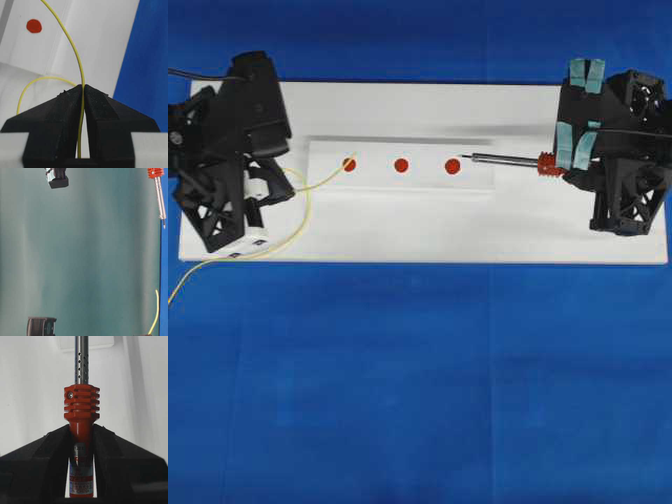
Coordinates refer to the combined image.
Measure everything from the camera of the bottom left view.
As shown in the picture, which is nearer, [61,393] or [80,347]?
[80,347]

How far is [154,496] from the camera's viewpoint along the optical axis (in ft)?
0.21

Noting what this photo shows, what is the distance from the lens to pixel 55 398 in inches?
9.76

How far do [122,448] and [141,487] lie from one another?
0.094ft

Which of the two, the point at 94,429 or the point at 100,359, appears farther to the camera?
the point at 100,359

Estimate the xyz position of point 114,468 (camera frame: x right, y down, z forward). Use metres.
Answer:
(0.010, 0.016, 0.075)

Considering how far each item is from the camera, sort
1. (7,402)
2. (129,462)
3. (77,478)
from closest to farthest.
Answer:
(129,462) → (77,478) → (7,402)

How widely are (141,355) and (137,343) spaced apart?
14mm

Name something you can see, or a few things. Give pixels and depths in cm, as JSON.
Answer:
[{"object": "orange-red collar", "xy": [81, 402], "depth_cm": 14.8}]

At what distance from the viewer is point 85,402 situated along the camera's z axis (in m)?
0.15

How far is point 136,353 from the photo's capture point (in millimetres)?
251

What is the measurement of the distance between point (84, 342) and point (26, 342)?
0.352 ft

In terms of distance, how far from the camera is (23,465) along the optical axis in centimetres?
7.7

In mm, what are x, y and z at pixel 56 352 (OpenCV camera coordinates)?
(-29, -72, 243)

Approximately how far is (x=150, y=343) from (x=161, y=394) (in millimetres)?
57

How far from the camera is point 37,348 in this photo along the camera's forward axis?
24.2 cm

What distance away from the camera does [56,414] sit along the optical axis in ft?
0.82

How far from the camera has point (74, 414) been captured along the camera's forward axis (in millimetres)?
145
